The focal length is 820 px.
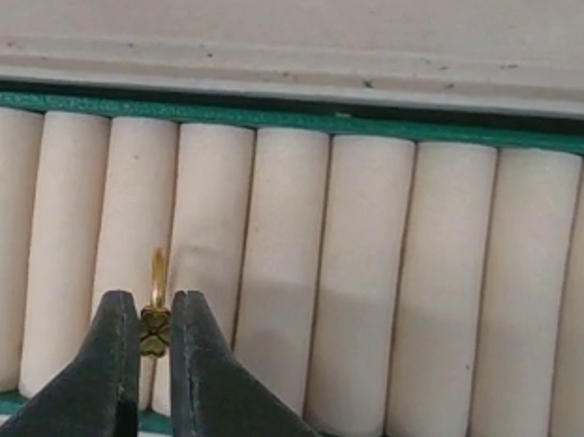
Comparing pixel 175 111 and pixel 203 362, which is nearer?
pixel 203 362

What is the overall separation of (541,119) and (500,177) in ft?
0.045

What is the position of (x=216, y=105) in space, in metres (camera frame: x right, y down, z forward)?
(-0.016, -0.023, 0.168)

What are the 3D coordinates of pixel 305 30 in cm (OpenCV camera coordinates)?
(0.2, -3.7, 16.6)

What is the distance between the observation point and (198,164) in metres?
0.170

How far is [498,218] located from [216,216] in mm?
57

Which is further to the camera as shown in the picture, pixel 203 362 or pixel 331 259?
pixel 331 259

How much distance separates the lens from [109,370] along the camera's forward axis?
0.100 metres

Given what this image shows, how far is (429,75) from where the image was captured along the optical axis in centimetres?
16.6

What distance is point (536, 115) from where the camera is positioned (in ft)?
0.559

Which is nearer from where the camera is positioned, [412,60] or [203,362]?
[203,362]

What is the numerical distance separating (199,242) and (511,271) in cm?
6.3

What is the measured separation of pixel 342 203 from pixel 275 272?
0.79 inches

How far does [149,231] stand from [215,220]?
0.55 inches

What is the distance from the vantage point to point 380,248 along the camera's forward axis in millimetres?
172

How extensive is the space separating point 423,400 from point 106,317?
0.247ft

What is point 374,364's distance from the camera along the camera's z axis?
0.172m

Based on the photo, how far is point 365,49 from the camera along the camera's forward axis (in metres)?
0.166

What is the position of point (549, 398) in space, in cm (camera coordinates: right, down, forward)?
(5.1, 3.6, 17.3)

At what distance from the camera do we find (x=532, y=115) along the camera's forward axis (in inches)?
6.72

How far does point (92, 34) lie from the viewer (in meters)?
0.164
